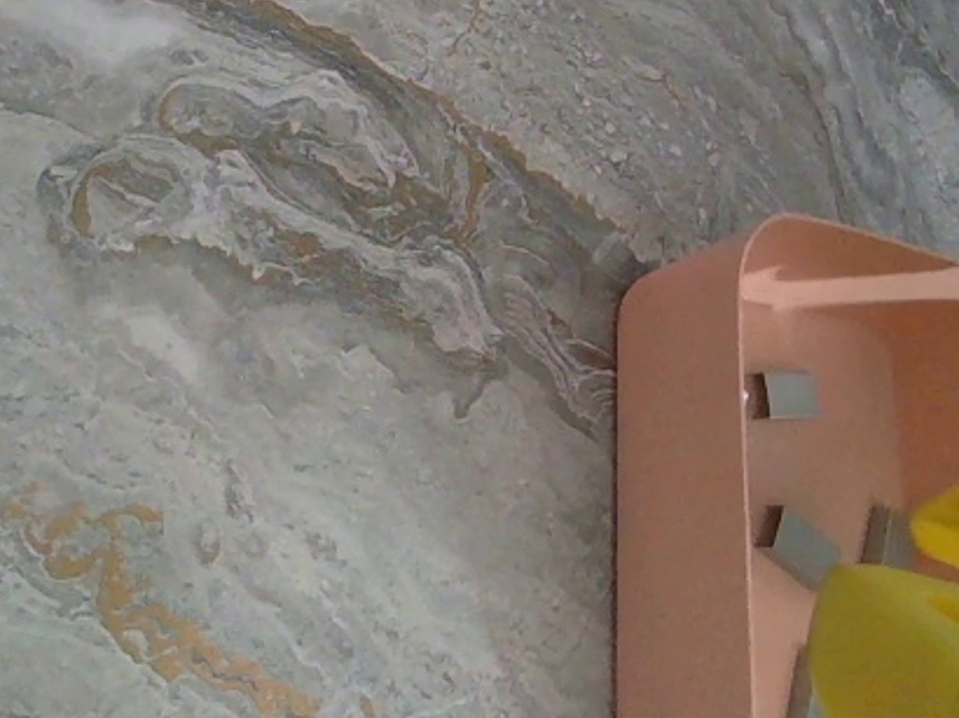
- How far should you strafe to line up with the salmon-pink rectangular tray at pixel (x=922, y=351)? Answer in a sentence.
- The sideways correction needed to align the end effector with the salmon-pink rectangular tray at pixel (x=922, y=351) is 160 millimeters right.
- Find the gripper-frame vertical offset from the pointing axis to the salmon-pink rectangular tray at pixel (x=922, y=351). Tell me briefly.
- You'd move 68 millimeters down.
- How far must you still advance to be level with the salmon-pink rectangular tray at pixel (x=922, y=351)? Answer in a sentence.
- For the fingertips to be even with the salmon-pink rectangular tray at pixel (x=922, y=351), the arm must advance 171 millimeters.
